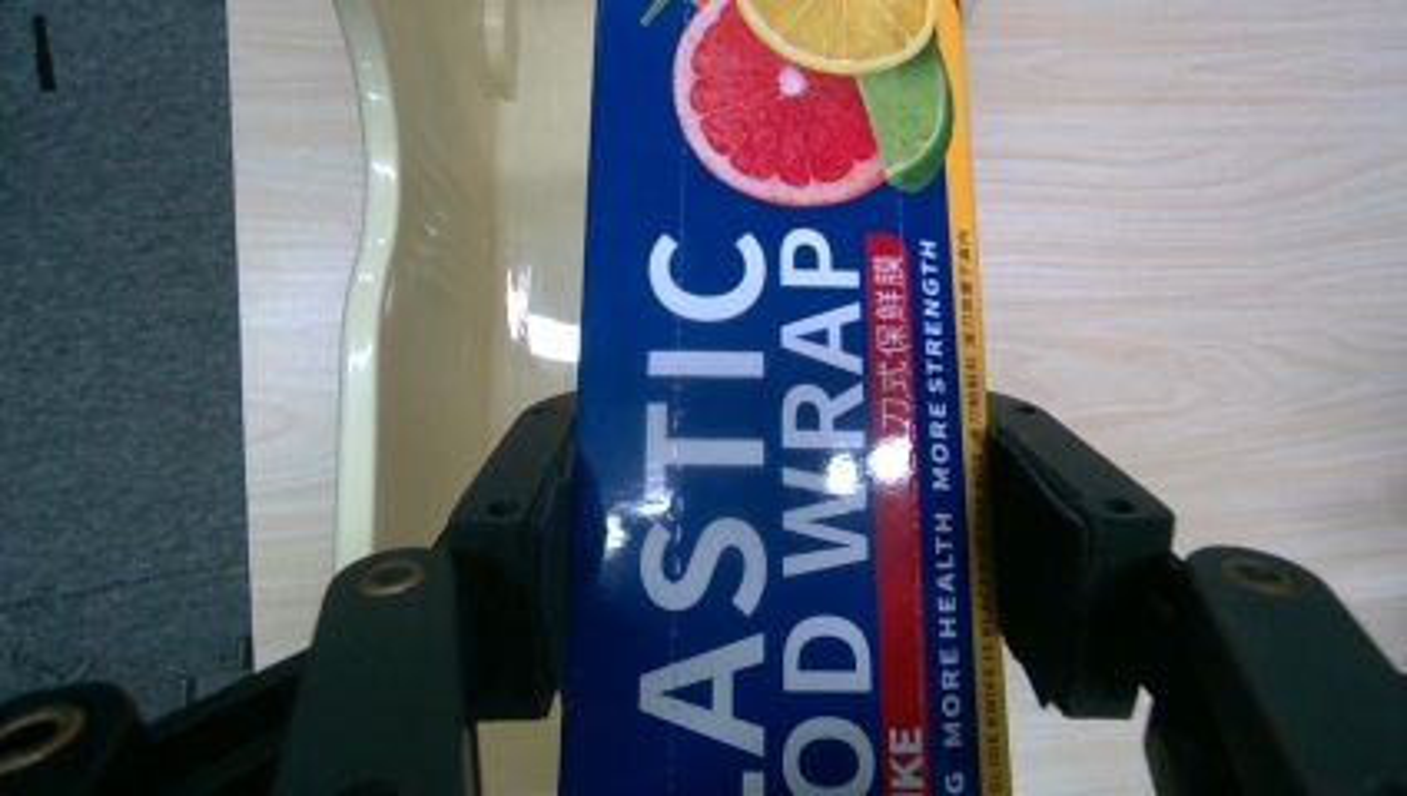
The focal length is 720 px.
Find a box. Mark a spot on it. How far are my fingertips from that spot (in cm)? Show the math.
Where the fingertips would meet: at (765, 446), depth ≈ 11.4 cm
Box: at (784, 658), depth ≈ 8.3 cm
Ahead = object depth − fingertip depth = 8.3 − 11.4 = -3.1 cm
Right of the fingertips ≈ 0.0 cm
Down from the fingertips ≈ 2.2 cm
Distance = √(ahead² + right² + down²) = √((-3.1)² + 0.0² + 2.2²) = 3.8 cm
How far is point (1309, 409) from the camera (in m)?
0.417
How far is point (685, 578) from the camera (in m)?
0.085
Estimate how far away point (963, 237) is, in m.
0.094
